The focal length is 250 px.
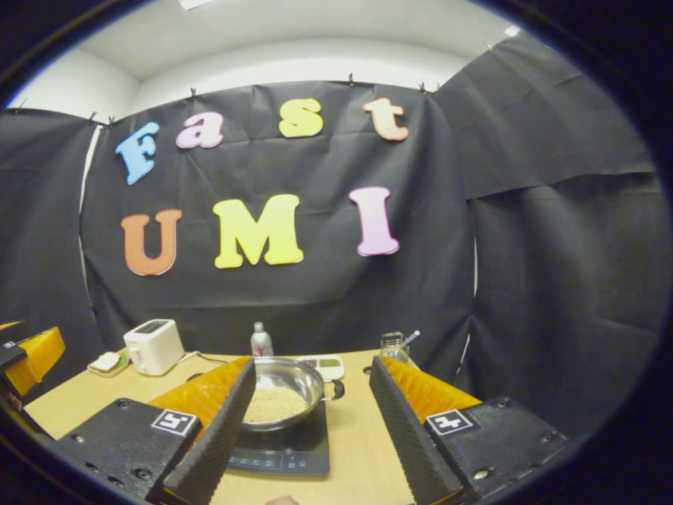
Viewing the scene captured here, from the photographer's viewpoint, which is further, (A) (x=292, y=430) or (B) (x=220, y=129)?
(B) (x=220, y=129)

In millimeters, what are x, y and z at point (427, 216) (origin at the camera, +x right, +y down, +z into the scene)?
(390, -177, 984)

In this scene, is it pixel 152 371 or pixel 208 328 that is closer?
pixel 152 371

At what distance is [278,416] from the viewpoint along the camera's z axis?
38.3 centimetres

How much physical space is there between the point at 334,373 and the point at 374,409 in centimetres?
21.3

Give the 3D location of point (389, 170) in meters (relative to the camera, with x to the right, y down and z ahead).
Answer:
(0.240, -0.407, 0.993)

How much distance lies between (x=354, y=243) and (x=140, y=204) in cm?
98.8

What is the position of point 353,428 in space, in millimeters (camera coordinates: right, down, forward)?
(50, 418, 384)

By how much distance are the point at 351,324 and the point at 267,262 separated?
1.455 feet

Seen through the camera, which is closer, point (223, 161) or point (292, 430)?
point (292, 430)

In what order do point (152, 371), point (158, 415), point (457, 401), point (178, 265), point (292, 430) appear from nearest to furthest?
point (158, 415)
point (457, 401)
point (292, 430)
point (152, 371)
point (178, 265)

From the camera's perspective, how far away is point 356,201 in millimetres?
976

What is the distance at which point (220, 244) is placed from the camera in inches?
36.35

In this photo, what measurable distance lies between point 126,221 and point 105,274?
0.32m

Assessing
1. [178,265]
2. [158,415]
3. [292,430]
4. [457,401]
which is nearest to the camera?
[158,415]

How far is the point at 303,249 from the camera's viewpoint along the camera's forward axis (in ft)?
3.16

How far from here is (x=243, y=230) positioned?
947 millimetres

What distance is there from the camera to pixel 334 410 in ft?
1.51

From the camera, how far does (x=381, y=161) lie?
1.01 meters

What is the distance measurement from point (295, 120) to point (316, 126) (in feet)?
0.36

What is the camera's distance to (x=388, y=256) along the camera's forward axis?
38.12 inches

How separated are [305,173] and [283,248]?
0.38 meters

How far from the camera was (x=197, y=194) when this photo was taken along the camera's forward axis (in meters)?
0.89
